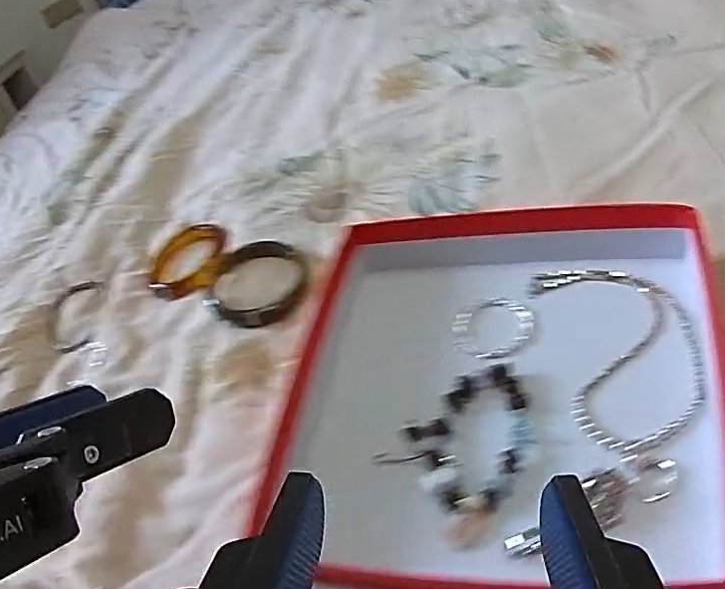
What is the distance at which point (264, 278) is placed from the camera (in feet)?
1.42

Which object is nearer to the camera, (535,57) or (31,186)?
(535,57)

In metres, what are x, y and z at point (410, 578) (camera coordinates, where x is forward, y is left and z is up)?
(0.220, -0.017, -0.110)

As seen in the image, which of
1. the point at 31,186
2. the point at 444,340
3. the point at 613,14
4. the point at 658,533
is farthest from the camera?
the point at 31,186

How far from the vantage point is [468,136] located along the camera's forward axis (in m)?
0.47

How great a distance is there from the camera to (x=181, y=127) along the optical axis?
0.68m

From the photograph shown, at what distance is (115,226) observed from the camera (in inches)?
22.12

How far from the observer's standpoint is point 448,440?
0.950ft

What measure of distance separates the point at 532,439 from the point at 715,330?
10.0 centimetres

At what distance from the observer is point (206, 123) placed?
693 mm

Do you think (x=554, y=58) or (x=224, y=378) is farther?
(x=554, y=58)

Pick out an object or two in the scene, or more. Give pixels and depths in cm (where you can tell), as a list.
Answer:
- amber bangle [188, 254]
- silver ring bracelet [494, 324]
- dark bangle [263, 284]
- thin grey bangle [76, 317]
- red box [721, 412]: 22.6 cm
- dark beaded bracelet [482, 441]

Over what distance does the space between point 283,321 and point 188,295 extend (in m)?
0.11

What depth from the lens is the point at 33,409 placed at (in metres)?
0.19

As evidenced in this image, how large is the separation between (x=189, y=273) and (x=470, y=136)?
9.74 inches

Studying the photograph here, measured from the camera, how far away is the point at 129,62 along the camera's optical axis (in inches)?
47.61

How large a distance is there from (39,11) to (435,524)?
2.34m

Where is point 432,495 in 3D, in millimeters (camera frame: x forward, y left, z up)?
(273, -32, -93)
